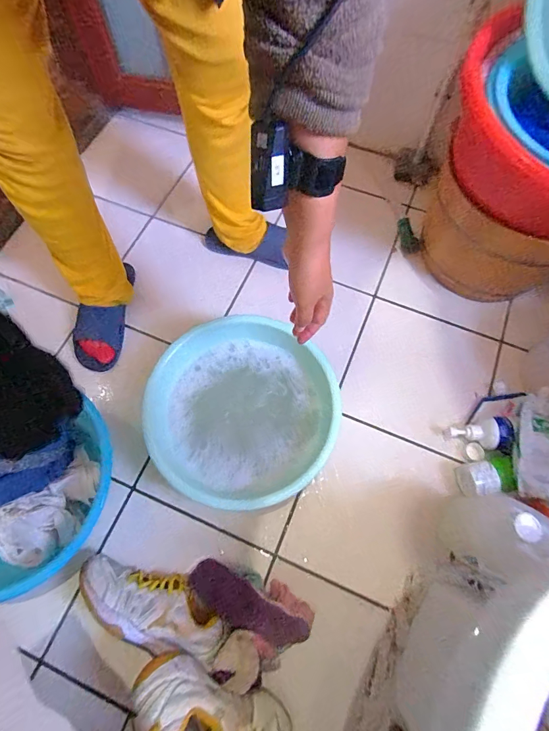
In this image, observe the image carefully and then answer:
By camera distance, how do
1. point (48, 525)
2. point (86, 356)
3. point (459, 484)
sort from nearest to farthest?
point (48, 525), point (459, 484), point (86, 356)

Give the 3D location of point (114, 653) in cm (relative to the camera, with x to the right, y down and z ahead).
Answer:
(-28.7, 51.8, 67.9)

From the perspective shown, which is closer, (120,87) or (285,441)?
(285,441)

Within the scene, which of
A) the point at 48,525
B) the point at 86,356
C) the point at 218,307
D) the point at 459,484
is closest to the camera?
the point at 48,525

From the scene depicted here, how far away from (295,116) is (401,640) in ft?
2.63

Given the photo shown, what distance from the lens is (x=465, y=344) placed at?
88.0 cm

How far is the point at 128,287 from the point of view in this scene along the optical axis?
33.99 inches

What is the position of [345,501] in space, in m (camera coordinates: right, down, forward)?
(0.150, 0.289, 0.799)

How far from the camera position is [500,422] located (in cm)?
76.5

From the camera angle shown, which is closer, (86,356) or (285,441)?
(285,441)

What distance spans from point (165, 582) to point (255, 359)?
0.45m

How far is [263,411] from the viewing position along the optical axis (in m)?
0.78

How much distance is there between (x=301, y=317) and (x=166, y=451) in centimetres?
39.8

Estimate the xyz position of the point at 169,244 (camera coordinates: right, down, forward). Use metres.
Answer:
(-0.291, -0.334, 1.044)

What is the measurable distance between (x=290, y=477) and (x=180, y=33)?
70.9 cm

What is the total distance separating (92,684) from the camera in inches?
25.15

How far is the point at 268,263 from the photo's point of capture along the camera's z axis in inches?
37.39

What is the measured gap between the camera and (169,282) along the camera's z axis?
105.3 centimetres

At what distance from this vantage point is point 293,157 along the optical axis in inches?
13.74

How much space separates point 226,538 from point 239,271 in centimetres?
64.9

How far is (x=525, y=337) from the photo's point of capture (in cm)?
92.2

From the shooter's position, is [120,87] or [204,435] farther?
[120,87]

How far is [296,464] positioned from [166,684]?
37.4 centimetres
